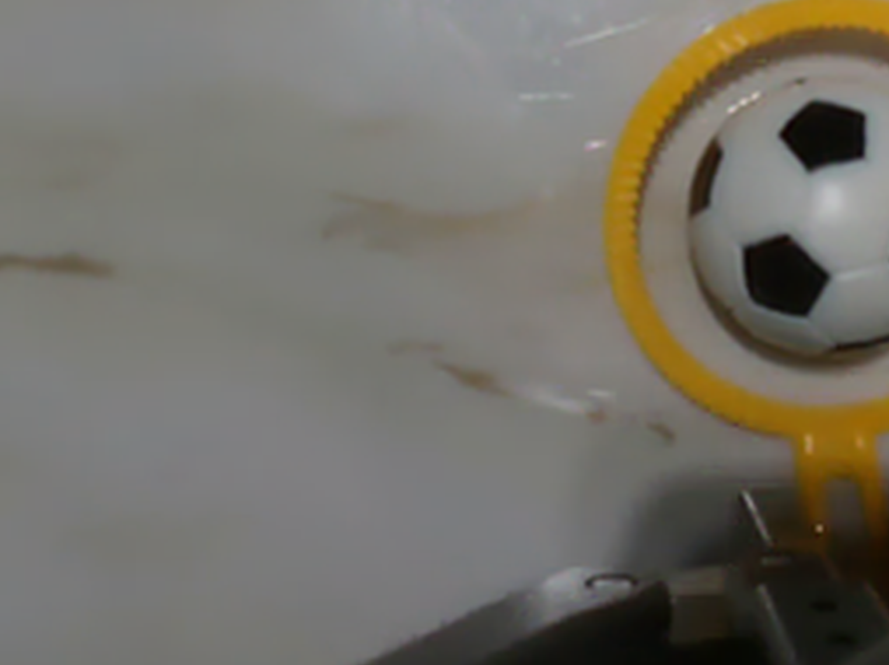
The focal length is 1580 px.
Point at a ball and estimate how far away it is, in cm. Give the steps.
Location: (824, 194)
Opposite edges: (826, 82), (826, 355)
Span in the image = 355 − 82 = 273 px
True span ≈ 3.3 cm
Depth = focal length × true span / span in the image = 1580 × 3.3 / 273 = 19.1 cm
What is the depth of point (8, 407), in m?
0.22
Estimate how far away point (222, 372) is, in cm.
22.1
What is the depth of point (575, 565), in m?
0.22
